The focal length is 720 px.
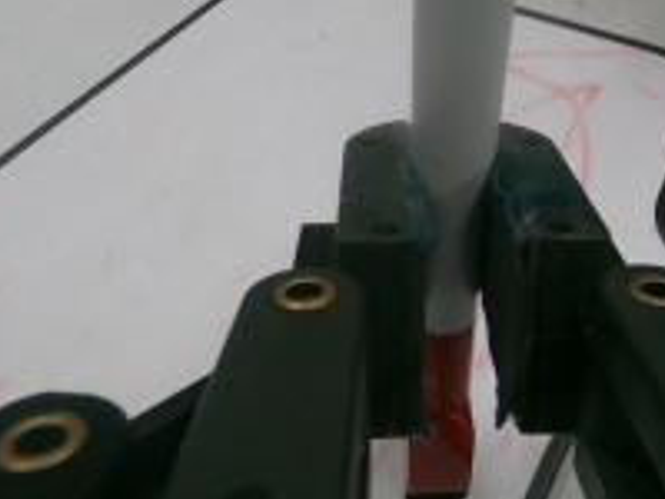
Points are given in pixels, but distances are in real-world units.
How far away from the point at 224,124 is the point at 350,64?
44 millimetres

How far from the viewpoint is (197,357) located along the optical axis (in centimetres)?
15.6

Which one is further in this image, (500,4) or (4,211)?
(4,211)

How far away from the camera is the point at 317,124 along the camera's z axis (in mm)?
204

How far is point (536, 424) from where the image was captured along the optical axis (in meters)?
0.08

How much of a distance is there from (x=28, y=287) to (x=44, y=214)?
0.076 ft

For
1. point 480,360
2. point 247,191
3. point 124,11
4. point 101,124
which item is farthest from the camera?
point 124,11

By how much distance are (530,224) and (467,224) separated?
0.02 m

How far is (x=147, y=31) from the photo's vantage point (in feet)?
0.80

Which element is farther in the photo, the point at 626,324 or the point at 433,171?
the point at 433,171

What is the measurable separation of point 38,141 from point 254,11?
0.08 meters

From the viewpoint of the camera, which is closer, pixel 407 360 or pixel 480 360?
pixel 407 360

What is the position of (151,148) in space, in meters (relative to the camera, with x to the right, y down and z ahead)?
(-0.048, -0.028, 0.201)

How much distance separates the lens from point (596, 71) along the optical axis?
21.2cm

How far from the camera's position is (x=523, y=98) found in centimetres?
20.5

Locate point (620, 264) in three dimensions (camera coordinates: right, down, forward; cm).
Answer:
(3.3, 0.2, 7.9)

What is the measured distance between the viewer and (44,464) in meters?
0.06

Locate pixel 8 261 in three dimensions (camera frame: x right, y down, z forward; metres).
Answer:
(-0.075, 0.003, 0.178)

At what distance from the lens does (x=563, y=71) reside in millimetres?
213

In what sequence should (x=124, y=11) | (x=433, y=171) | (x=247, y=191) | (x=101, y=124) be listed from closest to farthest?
1. (x=433, y=171)
2. (x=247, y=191)
3. (x=101, y=124)
4. (x=124, y=11)

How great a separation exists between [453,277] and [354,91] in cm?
12.4

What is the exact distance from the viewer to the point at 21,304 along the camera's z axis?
0.17 metres
